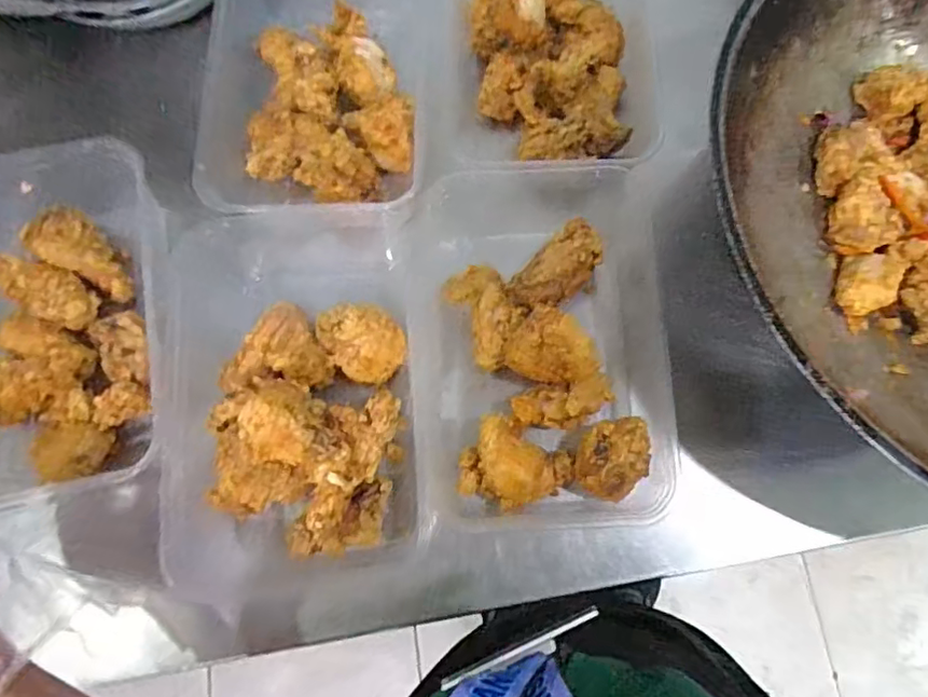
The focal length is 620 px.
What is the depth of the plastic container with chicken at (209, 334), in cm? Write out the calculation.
Edges: (243, 215), (243, 584)
True size ~ 24.6 cm
Apparent size = 584 - 215 = 369 px
Depth = focal length * true size / apparent size = 620 * 24.6 / 369 = 41.3 cm
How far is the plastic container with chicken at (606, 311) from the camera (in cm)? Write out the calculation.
Edges: (546, 174), (546, 527)
True size ~ 25.3 cm
Apparent size = 527 - 174 = 353 px
Depth = focal length * true size / apparent size = 620 * 25.3 / 353 = 44.4 cm
